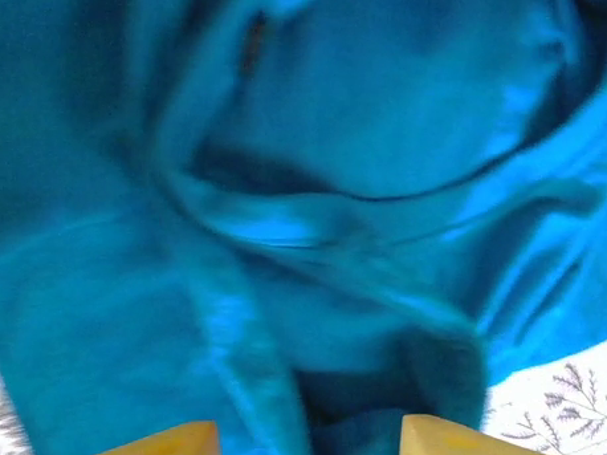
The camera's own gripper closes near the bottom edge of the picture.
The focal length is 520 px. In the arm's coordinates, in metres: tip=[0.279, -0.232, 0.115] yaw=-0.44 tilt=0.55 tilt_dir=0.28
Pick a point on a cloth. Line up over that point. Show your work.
Cloth: pixel (357, 102)
Going straight down, the gripper lands at: (227, 362)
Offset right in the picture ≈ 0.047 m
Offset up in the picture ≈ 0.075 m
Picture right, in the arm's axes = (cos(yaw), sin(yaw)) = (cos(-0.44), sin(-0.44)) = (0.905, -0.426)
Picture up, in the arm's axes = (-sin(yaw), cos(yaw)) = (0.426, 0.905)
Move = offset right · picture right + offset up · picture up = 0.047 · (0.905, -0.426) + 0.075 · (0.426, 0.905) = (0.074, 0.048) m
New position = tip + move = (0.279, -0.232) + (0.074, 0.048) = (0.353, -0.184) m
Length of the move = √(0.074² + 0.048²) = 0.088 m
Lined up already (within 0.02 m)? 0.088 ≥ 0.02, so no
